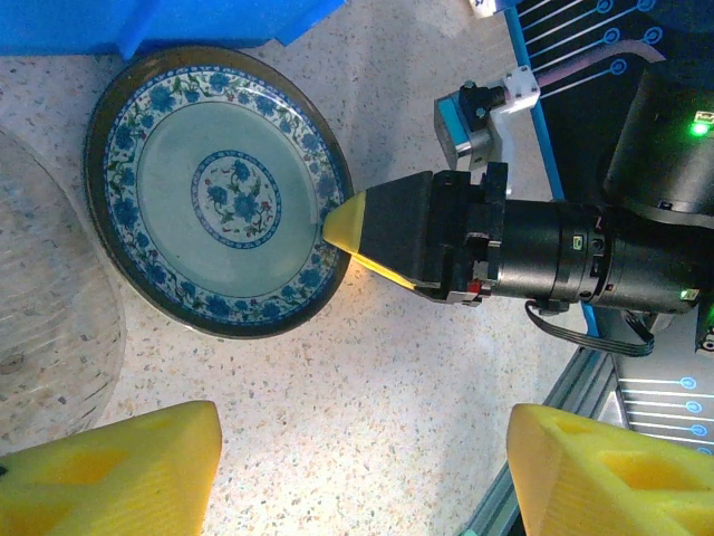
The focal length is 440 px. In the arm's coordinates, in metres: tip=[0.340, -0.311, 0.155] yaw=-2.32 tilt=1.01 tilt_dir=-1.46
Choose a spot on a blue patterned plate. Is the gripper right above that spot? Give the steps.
Blue patterned plate: pixel (216, 175)
Spot straight below the gripper: (135, 393)
Gap right in the image: about 0.027 m
Gap up in the image: about 0.109 m
Image right, in the arm's axes = (cos(yaw), sin(yaw)) = (cos(-2.32), sin(-2.32)) = (-0.681, -0.732)
Image up, in the arm's axes = (-sin(yaw), cos(yaw)) = (0.732, -0.681)
Move = gap right * image right + gap up * image up = 0.027 * (-0.681, -0.732) + 0.109 * (0.732, -0.681) = (0.061, -0.094) m
Goal = tip + move = (0.340, -0.311) + (0.061, -0.094) = (0.401, -0.405) m
Distance to move = sqrt(0.061^2 + (-0.094)^2) = 0.112 m
Lined up (within 0.02 m)? 0.112 >= 0.02, so no
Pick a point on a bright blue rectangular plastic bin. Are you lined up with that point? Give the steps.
Bright blue rectangular plastic bin: pixel (36, 27)
Spot straight below the gripper: (135, 393)
Gap right in the image: about -0.060 m
Gap up in the image: about 0.132 m
Image right, in the arm's axes = (cos(yaw), sin(yaw)) = (cos(-2.32), sin(-2.32)) = (-0.681, -0.732)
Image up, in the arm's axes = (-sin(yaw), cos(yaw)) = (0.732, -0.681)
Move = gap right * image right + gap up * image up = -0.060 * (-0.681, -0.732) + 0.132 * (0.732, -0.681) = (0.137, -0.046) m
Goal = tip + move = (0.340, -0.311) + (0.137, -0.046) = (0.477, -0.357) m
Distance to move = sqrt(0.137^2 + (-0.046)^2) = 0.145 m
Lined up (within 0.02 m)? 0.145 >= 0.02, so no
